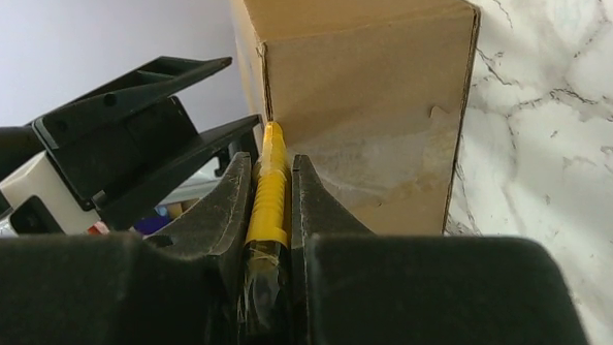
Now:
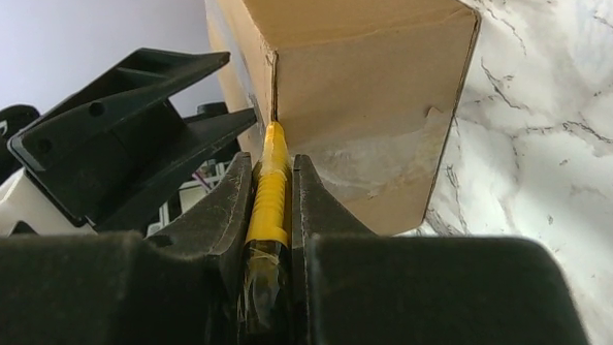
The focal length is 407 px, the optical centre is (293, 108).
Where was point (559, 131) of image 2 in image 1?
[548, 101]
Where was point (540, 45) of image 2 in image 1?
[523, 16]
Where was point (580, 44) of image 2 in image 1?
[557, 7]
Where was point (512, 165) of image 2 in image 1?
[509, 146]
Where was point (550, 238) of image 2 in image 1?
[549, 220]
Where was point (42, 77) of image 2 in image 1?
hidden
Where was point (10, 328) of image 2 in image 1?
on the gripper
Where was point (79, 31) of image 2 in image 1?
[128, 56]
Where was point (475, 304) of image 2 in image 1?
on the gripper
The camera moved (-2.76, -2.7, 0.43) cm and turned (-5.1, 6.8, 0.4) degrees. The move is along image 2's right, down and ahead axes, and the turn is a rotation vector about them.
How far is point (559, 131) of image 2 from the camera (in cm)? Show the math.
In image 1: (548, 101)
Lens distortion: small
With the camera's turn undone = (548, 101) rotated by (5.1, -6.8, -0.4) degrees = (486, 65)
Shift in x = 486 - 559 = -73 px
Pixels from centre = 486 - 293 = 193 px
Depth = (focal length * move right - pixels from centre * move ahead) / shift = (407 * (-2.76) - 193 * 0.43) / (-73) = (-1123.32 - 82.99) / (-73) = -1206.31 / (-73) = 16.5 cm
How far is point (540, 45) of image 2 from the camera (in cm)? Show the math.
In image 1: (523, 16)
Lens distortion: small
With the camera's turn undone = (523, 16) rotated by (5.1, -6.8, -0.4) degrees = (467, -18)
Shift in x = 467 - 540 = -73 px
Pixels from centre = 467 - 293 = 174 px
Depth = (focal length * move right - pixels from centre * move ahead) / shift = (407 * (-2.76) - 174 * 0.43) / (-73) = (-1123.32 - 74.82) / (-73) = -1198.14 / (-73) = 16.4 cm
